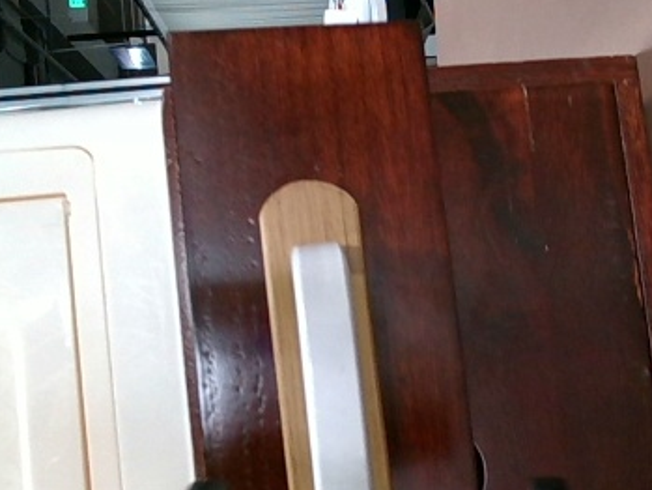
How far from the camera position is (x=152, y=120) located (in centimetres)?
31.0

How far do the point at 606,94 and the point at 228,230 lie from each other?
186 millimetres

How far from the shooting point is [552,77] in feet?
1.012

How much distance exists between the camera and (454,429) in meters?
0.222

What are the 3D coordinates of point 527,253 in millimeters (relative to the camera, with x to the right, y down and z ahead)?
(86, 4, 303)

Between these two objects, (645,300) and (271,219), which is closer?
(271,219)

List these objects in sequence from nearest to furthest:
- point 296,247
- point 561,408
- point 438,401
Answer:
point 296,247 → point 438,401 → point 561,408

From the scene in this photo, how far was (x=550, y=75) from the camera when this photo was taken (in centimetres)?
30.9

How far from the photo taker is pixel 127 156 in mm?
308

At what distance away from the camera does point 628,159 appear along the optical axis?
30.5 cm

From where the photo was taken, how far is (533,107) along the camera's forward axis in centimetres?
30.7

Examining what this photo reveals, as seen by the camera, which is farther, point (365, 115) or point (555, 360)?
point (555, 360)

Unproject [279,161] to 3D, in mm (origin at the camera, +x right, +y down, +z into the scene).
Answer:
(-13, -25, 222)

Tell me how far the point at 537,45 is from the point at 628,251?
18.7cm

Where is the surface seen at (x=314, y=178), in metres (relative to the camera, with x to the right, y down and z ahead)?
(-0.003, -0.020, 0.222)

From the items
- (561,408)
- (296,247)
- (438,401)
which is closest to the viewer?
(296,247)

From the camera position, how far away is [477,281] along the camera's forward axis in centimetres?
30.2

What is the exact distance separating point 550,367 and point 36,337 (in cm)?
20.9

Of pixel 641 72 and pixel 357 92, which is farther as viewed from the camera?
pixel 641 72

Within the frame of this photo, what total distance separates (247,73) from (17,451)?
0.181m

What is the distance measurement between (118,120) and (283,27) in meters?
0.112

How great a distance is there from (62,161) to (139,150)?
30 mm

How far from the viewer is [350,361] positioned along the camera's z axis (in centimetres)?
18.9
